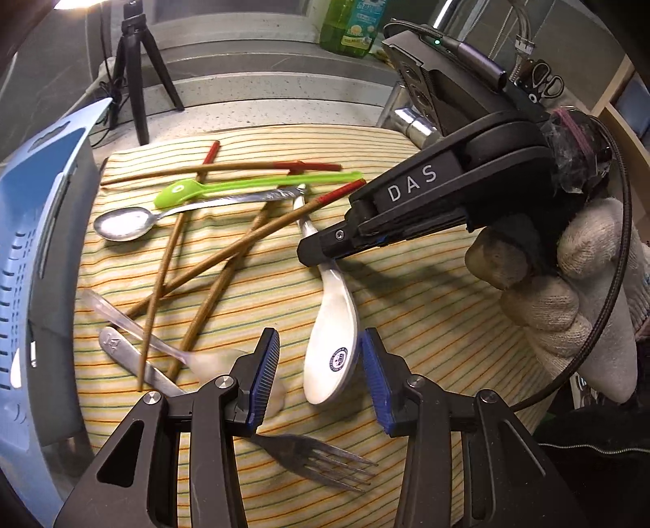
**What's the z-distance of the spot at (173, 346) from the camera? Reply in plain English.**
It's 12.3 cm away.

**The spot at (273, 354) and the spot at (297, 58): which one is nearer to the camera? Reply in plain English.**
I'd say the spot at (273, 354).

**From the camera's point of view, which is nearer: the spot at (239, 67) or the spot at (217, 219)? Reply in plain English.**
Should be the spot at (217, 219).

**Is the spot at (287, 154) at less than 40 cm from the camera?**
yep

